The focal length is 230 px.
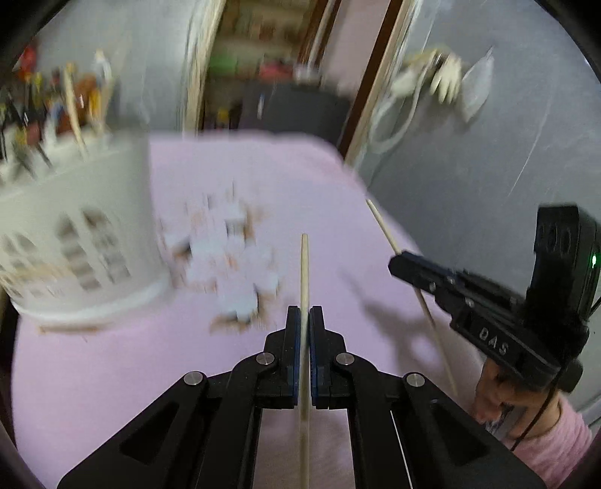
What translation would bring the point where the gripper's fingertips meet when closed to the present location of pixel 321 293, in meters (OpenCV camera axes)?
(0.019, 0.003, 0.088)

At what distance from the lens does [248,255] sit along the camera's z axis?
0.225m

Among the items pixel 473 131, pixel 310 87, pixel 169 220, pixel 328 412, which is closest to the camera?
pixel 328 412

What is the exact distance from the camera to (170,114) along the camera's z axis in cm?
57.4

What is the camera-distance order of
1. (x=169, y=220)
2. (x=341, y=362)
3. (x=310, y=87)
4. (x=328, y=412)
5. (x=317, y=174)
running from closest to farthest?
1. (x=341, y=362)
2. (x=328, y=412)
3. (x=169, y=220)
4. (x=317, y=174)
5. (x=310, y=87)

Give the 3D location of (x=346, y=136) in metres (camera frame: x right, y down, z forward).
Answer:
(0.217, -0.566, 0.998)

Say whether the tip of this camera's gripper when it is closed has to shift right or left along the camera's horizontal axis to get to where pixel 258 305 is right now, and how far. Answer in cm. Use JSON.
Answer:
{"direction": "left", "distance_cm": 3.6}

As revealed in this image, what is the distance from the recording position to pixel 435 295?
144mm

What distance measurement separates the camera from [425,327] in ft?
0.703

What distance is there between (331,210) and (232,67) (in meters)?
1.791

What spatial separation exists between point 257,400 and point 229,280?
143mm

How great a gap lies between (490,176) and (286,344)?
32.01 inches

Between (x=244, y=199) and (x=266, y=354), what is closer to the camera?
(x=266, y=354)

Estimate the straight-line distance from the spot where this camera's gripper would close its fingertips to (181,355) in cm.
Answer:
9.5

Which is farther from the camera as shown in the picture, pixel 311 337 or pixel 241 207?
pixel 241 207

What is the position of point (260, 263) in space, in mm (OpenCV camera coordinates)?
(-40, 9, 224)

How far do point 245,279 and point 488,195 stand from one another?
2.543 feet

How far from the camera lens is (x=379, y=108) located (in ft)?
2.593

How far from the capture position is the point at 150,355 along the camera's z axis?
0.426ft

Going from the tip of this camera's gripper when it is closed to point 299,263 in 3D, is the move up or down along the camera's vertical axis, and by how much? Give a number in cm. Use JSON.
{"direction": "up", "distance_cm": 2.5}

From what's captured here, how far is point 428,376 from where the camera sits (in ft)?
0.562

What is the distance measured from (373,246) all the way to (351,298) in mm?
98

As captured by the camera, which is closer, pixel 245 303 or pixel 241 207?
pixel 245 303

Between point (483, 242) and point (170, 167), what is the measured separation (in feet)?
2.839

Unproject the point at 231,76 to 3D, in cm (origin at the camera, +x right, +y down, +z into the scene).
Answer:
(-59.0, -148.8, 145.7)

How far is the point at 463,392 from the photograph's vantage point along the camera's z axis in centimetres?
16.1

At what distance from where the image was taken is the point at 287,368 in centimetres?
7.6
